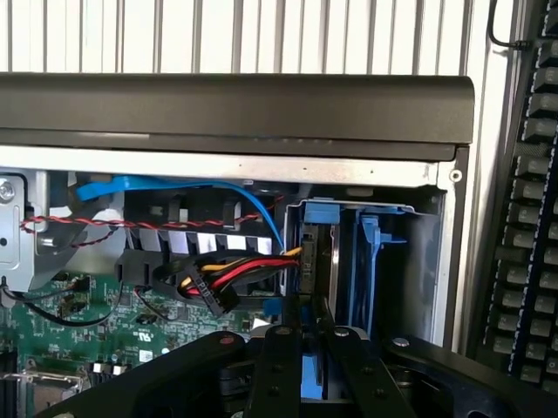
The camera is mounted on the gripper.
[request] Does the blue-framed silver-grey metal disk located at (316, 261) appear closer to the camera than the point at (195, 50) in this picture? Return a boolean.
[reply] True
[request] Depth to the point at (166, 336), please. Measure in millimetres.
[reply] Approximately 327 millimetres.
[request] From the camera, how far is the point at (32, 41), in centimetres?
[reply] Close to 35.0 centimetres.
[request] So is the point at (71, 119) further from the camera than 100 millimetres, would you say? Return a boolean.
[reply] True
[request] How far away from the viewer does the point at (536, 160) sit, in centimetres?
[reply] Around 25.9 centimetres.
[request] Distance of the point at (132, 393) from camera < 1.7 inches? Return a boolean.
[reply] False
